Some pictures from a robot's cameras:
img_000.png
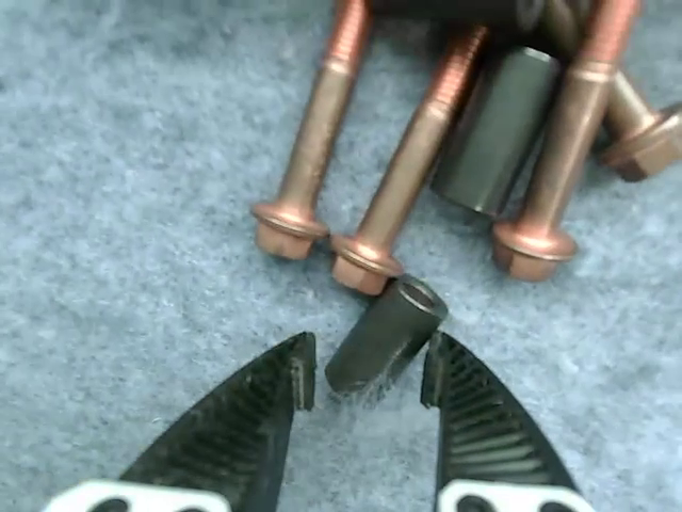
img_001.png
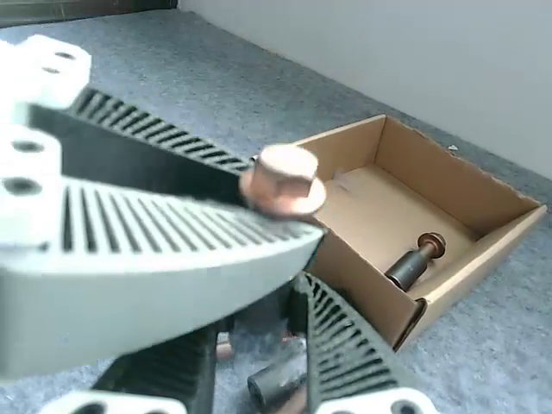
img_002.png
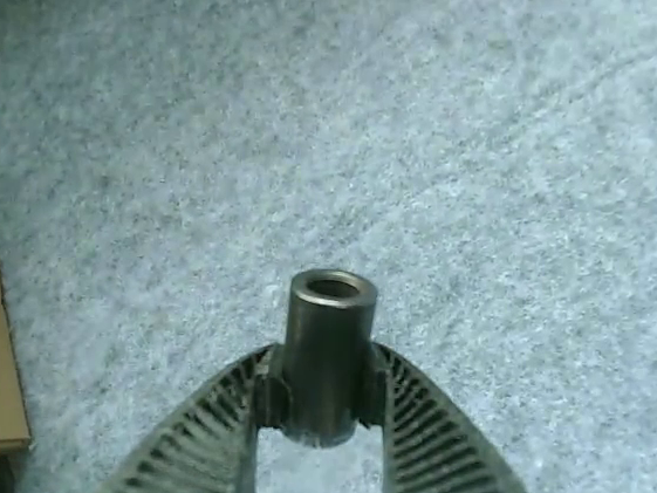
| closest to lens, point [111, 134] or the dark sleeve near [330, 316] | dark sleeve near [330, 316] |
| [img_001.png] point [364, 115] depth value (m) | 0.464 |
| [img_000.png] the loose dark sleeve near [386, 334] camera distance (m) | 0.113 |
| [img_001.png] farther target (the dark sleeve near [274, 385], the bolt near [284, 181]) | dark sleeve |
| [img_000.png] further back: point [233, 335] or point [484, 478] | point [233, 335] |
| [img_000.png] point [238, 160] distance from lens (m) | 0.126 |
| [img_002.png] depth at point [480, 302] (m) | 0.188 |
